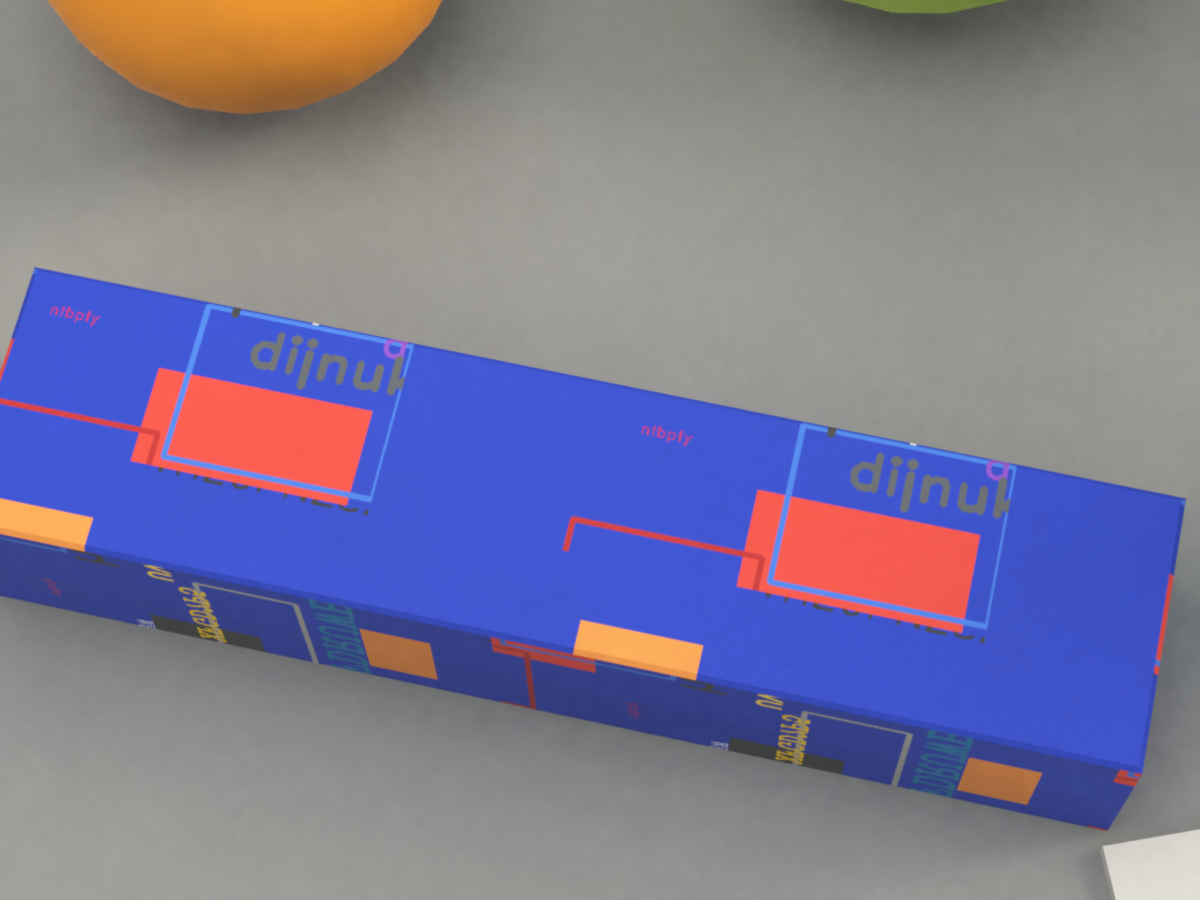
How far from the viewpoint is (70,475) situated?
1.482ft

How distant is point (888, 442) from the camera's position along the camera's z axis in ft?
1.482

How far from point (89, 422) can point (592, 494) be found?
0.082m

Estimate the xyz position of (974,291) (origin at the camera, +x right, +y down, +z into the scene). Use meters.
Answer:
(0.066, -0.028, 0.502)

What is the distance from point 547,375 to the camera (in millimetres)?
457

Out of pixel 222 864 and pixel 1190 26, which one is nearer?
pixel 222 864

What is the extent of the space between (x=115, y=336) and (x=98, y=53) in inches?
2.20

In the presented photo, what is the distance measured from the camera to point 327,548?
446mm

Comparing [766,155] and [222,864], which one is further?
[766,155]

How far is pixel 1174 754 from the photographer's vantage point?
47.0 cm

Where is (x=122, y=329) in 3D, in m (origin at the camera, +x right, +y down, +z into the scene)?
(-0.078, -0.020, 0.461)

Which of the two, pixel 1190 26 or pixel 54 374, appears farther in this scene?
pixel 1190 26

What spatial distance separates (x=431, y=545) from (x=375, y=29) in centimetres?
9.2

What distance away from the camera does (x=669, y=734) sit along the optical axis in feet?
1.539

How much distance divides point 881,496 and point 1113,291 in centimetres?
7.9

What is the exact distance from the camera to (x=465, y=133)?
51.5cm

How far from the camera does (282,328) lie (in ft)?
1.511

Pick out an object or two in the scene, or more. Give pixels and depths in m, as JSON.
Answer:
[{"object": "box", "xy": [585, 547], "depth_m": 0.446}]
